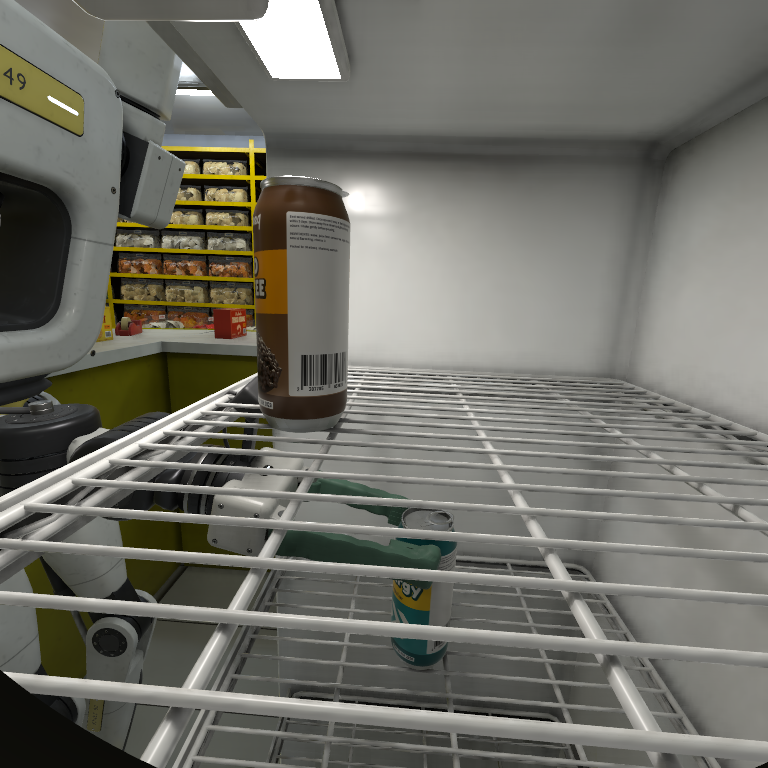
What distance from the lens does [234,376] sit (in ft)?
4.923

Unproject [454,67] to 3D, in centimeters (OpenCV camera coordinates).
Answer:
(5.0, -22.3, 27.1)

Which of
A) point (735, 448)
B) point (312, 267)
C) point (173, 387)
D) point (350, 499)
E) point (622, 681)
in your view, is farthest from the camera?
point (173, 387)

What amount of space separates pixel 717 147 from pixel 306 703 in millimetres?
453

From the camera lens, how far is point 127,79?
68.8cm

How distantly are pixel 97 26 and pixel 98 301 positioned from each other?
8.025ft

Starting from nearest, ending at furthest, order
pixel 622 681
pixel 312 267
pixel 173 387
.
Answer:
pixel 622 681 < pixel 312 267 < pixel 173 387

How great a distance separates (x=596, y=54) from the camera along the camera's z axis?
9.87 inches

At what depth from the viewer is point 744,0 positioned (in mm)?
203

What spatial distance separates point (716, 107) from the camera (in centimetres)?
30.4

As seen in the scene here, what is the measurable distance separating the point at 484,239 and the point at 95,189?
65.8 cm

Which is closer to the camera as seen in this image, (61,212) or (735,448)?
(735,448)

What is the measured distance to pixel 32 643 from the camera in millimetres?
584

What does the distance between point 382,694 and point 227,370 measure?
4.033 feet

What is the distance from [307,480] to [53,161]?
703 mm

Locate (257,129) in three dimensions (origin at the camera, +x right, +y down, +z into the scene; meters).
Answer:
(-1.074, -2.161, 3.266)

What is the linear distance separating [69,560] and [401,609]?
2.315 ft

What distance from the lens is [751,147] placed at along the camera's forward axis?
28.3cm

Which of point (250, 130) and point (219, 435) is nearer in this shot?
point (219, 435)

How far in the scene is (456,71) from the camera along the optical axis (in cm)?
27.6

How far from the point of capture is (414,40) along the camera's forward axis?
0.245 m

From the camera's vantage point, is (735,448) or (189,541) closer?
(735,448)

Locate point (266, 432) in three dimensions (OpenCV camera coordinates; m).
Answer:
(-0.471, 0.194, 1.543)
